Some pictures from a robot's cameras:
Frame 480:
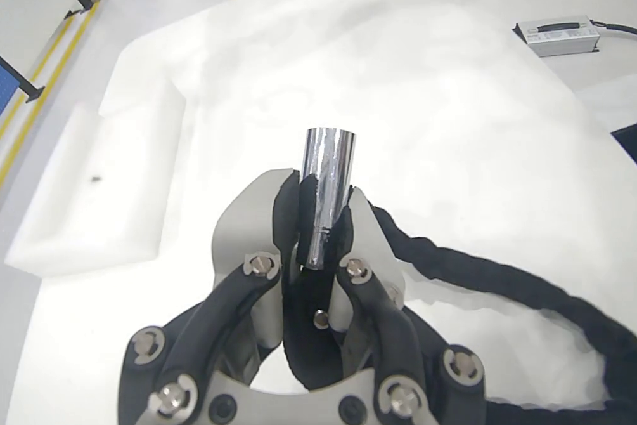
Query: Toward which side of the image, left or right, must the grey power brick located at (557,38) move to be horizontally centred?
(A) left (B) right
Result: A
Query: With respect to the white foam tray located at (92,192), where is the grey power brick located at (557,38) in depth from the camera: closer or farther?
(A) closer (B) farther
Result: B
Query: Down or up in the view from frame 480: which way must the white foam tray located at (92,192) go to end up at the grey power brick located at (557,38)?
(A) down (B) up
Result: B
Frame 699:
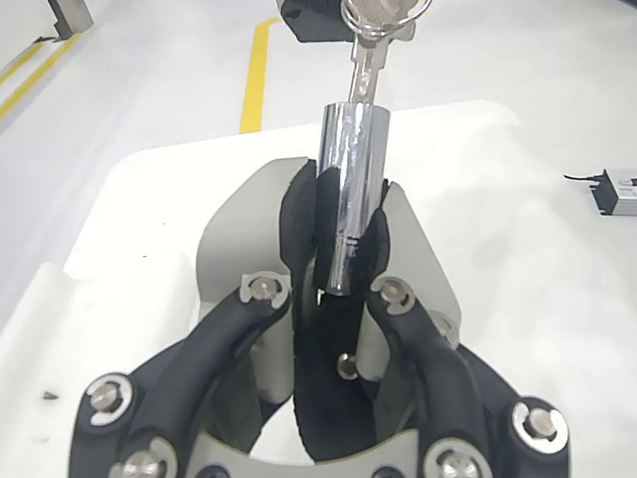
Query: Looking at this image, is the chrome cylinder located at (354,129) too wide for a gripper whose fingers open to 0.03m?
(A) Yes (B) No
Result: B
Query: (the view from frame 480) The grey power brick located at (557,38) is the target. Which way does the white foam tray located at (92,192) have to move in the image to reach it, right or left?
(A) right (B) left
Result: A
